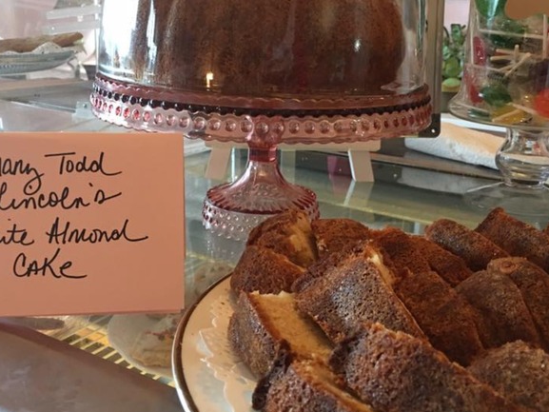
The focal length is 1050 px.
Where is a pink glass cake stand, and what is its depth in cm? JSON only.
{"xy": [259, 138], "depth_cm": 72.2}
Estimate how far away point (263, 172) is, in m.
0.900
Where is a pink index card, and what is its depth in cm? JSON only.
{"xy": [56, 224], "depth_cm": 64.8}
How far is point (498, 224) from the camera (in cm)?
73.2
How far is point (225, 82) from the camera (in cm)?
72.8
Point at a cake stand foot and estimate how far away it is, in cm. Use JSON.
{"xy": [254, 198], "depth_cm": 88.2}
